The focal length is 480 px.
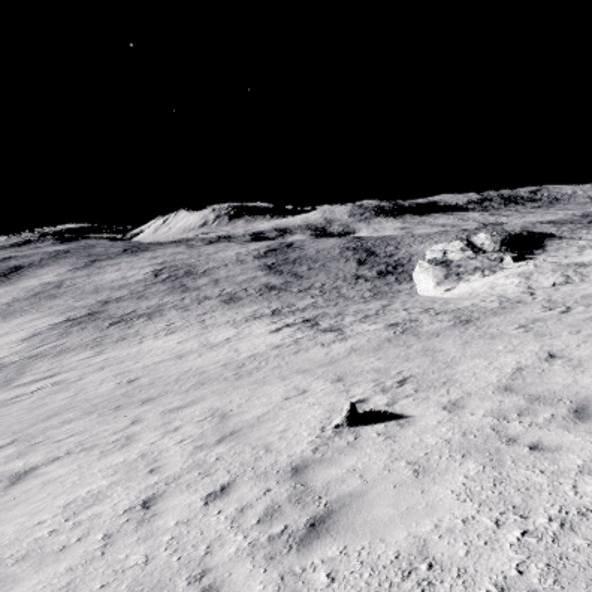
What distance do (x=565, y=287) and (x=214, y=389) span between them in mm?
20986

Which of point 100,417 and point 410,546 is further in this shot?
point 100,417

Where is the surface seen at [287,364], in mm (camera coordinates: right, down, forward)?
(-326, 2235, 16290)

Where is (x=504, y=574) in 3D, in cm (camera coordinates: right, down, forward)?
(159, 213, 400)

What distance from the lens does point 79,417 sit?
13930 millimetres

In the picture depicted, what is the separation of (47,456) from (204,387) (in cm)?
510

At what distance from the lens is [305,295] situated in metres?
52.3

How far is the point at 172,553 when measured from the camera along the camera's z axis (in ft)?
18.0

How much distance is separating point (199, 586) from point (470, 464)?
11.1ft

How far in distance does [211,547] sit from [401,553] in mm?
2092

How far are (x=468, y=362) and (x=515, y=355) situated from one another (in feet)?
3.28

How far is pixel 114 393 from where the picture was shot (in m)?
16.8

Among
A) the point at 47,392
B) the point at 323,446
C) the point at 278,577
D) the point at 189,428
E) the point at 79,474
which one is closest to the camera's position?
the point at 278,577

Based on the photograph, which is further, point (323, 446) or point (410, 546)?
point (323, 446)

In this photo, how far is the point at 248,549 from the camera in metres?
5.22

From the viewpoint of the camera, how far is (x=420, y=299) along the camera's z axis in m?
37.7

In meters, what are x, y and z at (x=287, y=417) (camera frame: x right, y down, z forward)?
(-0.20, 2.41, 9.87)

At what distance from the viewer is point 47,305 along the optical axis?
216ft

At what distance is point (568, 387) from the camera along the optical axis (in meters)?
8.12

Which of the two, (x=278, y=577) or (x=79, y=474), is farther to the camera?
(x=79, y=474)

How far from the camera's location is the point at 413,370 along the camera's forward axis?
11807 millimetres

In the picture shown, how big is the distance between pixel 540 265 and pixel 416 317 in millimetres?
16609

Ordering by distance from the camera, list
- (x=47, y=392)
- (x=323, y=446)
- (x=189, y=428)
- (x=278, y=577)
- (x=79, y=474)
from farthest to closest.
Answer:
1. (x=47, y=392)
2. (x=189, y=428)
3. (x=79, y=474)
4. (x=323, y=446)
5. (x=278, y=577)
